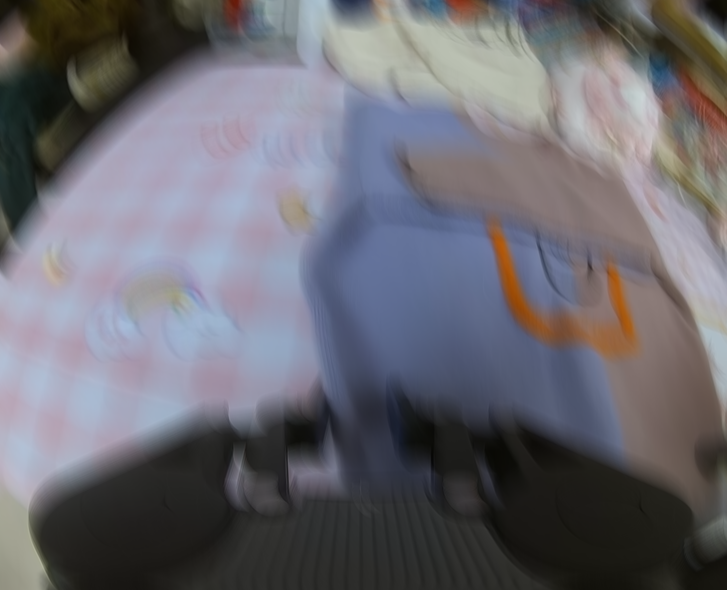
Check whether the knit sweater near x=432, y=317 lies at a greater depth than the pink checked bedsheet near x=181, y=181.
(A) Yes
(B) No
B

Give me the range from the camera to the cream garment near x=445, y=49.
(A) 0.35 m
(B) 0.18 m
A

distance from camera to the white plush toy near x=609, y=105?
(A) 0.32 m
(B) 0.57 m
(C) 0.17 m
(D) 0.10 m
A

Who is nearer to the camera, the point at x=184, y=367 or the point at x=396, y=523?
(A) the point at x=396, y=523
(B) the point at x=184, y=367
A

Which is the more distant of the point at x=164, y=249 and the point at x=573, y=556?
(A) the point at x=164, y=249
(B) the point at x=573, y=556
A

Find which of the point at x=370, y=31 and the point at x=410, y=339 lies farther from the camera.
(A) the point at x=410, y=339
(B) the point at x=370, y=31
B

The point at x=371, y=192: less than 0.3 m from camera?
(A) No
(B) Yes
B

